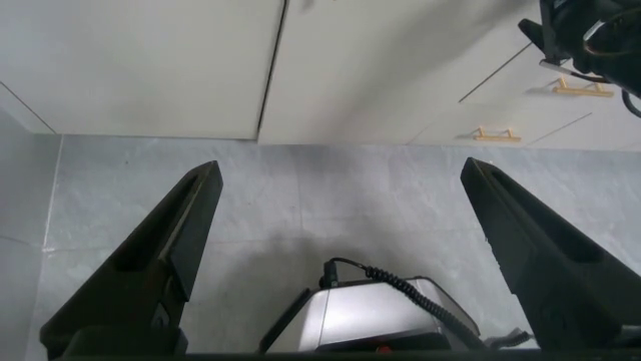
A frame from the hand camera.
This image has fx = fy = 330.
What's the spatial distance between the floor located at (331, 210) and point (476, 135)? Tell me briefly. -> approx 17.1 inches
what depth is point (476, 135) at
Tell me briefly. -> About 34.1 inches.
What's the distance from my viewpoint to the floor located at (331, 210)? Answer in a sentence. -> That's 33.3 inches.
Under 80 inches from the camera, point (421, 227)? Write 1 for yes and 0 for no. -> 1
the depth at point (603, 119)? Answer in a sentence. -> It's about 34.3 inches away.
